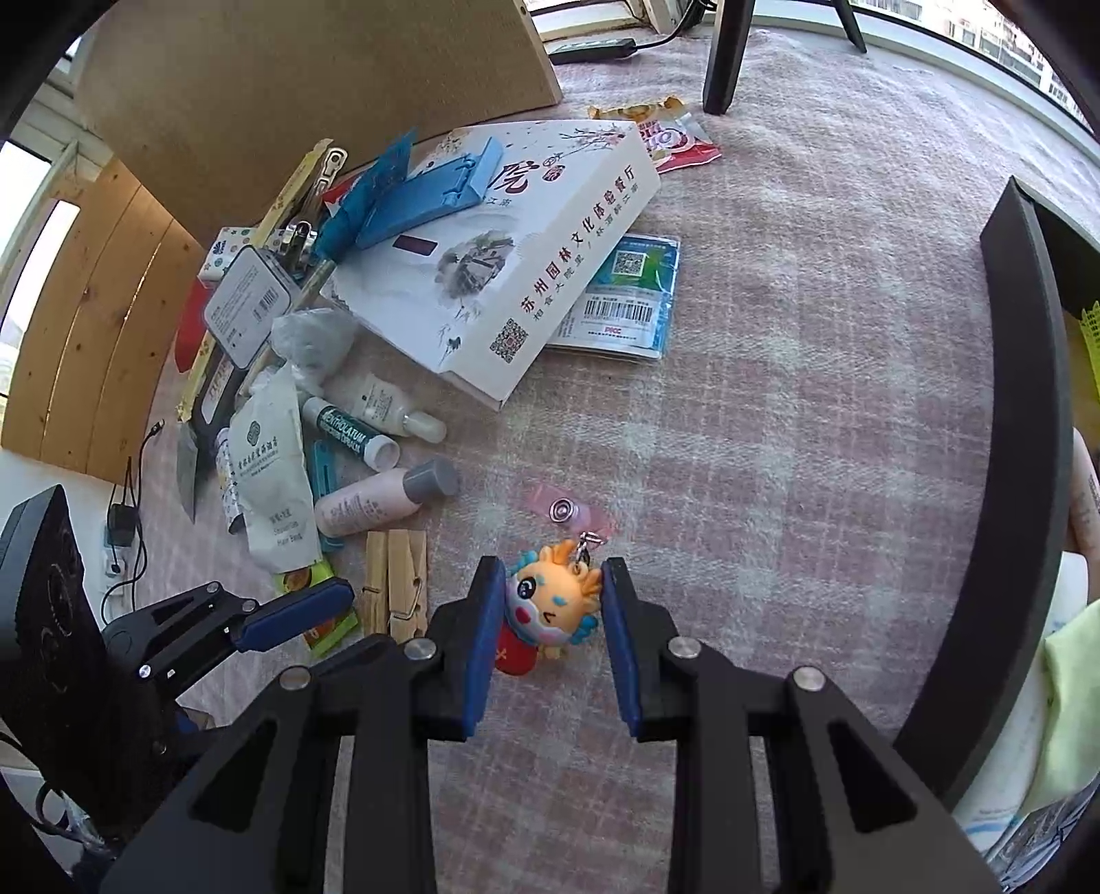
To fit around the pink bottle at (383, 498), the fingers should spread 1.9 centimeters.
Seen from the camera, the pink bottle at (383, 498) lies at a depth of 15.7 centimeters.
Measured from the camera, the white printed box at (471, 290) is 12.5 centimeters away.
